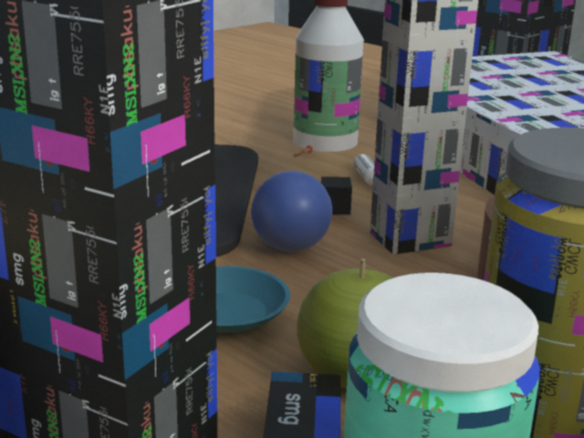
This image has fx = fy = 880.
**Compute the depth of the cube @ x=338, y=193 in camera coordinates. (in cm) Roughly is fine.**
68 centimeters

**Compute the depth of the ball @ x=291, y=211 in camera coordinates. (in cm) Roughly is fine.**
59 centimeters

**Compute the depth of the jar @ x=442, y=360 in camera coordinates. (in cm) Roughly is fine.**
30 centimeters

